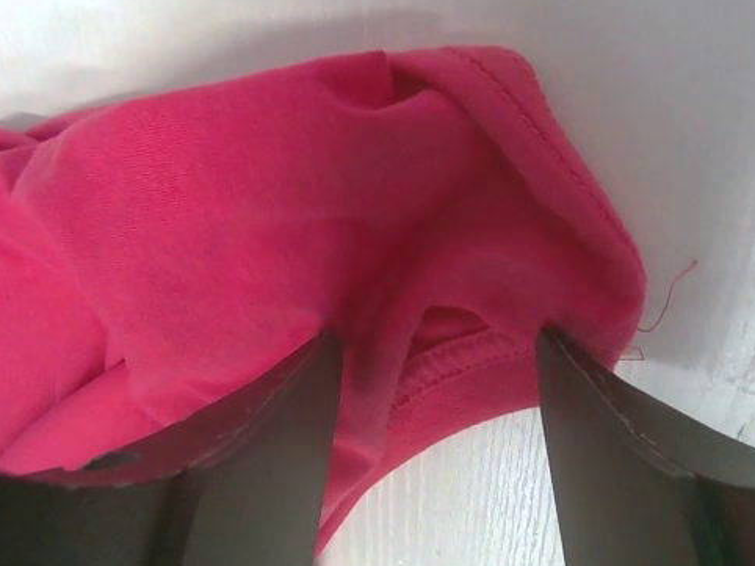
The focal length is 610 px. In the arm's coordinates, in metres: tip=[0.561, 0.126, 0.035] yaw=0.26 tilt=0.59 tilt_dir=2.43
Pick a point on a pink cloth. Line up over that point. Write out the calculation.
Pink cloth: at (143, 253)
Going straight down, the gripper lands at: (439, 341)
Gap right in the picture ≈ -0.067 m
Gap up in the picture ≈ 0.023 m
Picture right, in the arm's axes = (cos(yaw), sin(yaw)) = (cos(0.26), sin(0.26)) = (0.966, 0.257)
Picture up, in the arm's axes = (-sin(yaw), cos(yaw)) = (-0.257, 0.966)
Move = gap right * picture right + gap up * picture up = -0.067 * (0.966, 0.257) + 0.023 * (-0.257, 0.966) = (-0.071, 0.005) m
Goal = tip + move = (0.561, 0.126) + (-0.071, 0.005) = (0.490, 0.131) m
Length of the move = sqrt((-0.071)^2 + 0.005^2) = 0.071 m
Lined up to begin with (within 0.02 m)? 0.071 >= 0.02, so no
